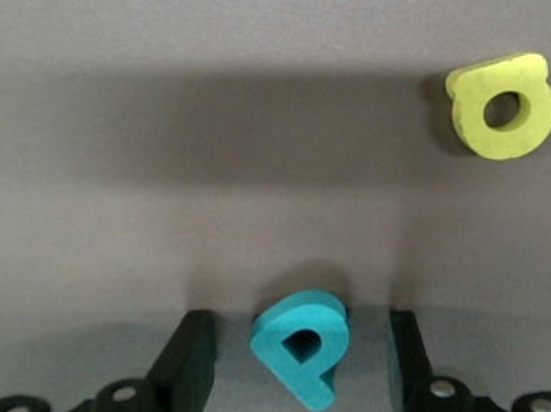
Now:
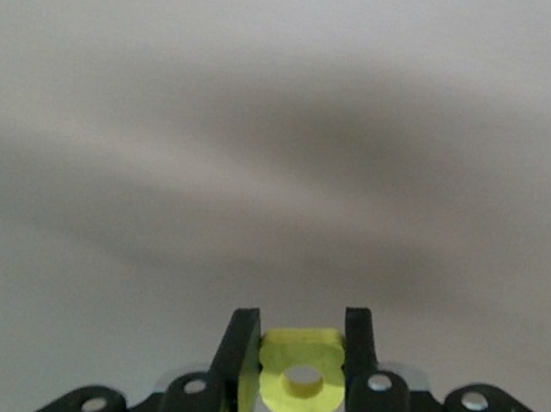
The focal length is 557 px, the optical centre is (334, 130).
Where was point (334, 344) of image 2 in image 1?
moved
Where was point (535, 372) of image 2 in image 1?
out of view
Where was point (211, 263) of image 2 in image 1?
[118, 36]
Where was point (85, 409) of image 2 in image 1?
on the gripper
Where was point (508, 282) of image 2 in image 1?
out of view
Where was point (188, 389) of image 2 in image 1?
on the gripper
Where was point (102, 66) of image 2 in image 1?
out of view
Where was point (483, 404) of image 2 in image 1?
on the gripper
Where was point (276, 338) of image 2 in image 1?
moved
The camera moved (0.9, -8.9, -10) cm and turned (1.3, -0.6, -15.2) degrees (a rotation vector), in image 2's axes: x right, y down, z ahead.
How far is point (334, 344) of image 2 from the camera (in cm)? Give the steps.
Same point in image 1: it moved, so can't triangulate
Depth by eye: about 14.7 cm
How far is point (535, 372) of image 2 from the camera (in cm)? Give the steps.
Same point in image 1: out of view, so can't triangulate
Depth by eye: about 24.5 cm
